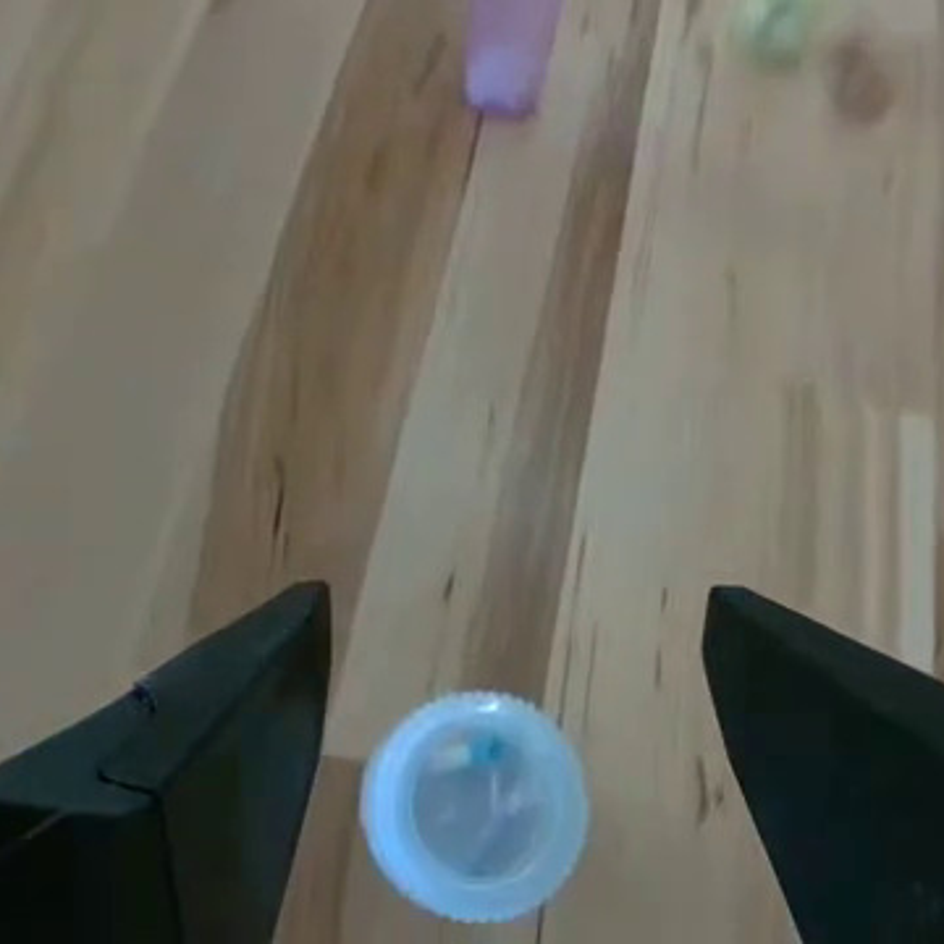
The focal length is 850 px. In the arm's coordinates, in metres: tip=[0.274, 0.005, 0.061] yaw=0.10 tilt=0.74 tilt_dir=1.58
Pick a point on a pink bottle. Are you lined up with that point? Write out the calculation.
Pink bottle: pixel (494, 79)
Where the gripper would land if lowered straight down: (476, 711)
Offset right in the image ≈ 0.006 m
Offset up in the image ≈ 0.167 m
Image right, in the arm's axes = (cos(yaw), sin(yaw)) = (cos(0.10), sin(0.10)) = (0.995, 0.100)
Image up, in the arm's axes = (-sin(yaw), cos(yaw)) = (-0.100, 0.995)
Move = offset right × image right + offset up × image up = 0.006 × (0.995, 0.100) + 0.167 × (-0.100, 0.995) = (-0.011, 0.167) m
Goal = tip + move = (0.274, 0.005) + (-0.011, 0.167) = (0.263, 0.172) m
Length of the move = √((-0.011)² + 0.167²) = 0.167 m
Lined up (within 0.02 m)? 0.167 ≥ 0.02, so no
